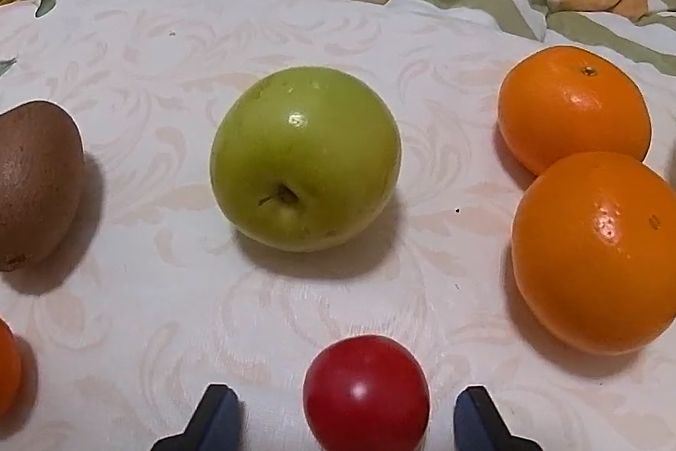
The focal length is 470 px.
How far is the small green apple at pixel (306, 156) from where the picture was taken?
1: 38 mm
2: 112 mm
3: 191 mm
4: 66 mm
2
How far is the small red fruit at pixel (365, 390) from where the picture was taken?
1: 103 mm
2: 175 mm
1
Estimate the small green apple at pixel (306, 156)'s real width, not how big it looks in the image.
1: 82 mm
2: 50 mm
3: 135 mm
2
Measure how far the small red fruit at pixel (365, 390) and the small green apple at pixel (306, 156) are from each other.
1: 202 mm
2: 57 mm
3: 108 mm
2
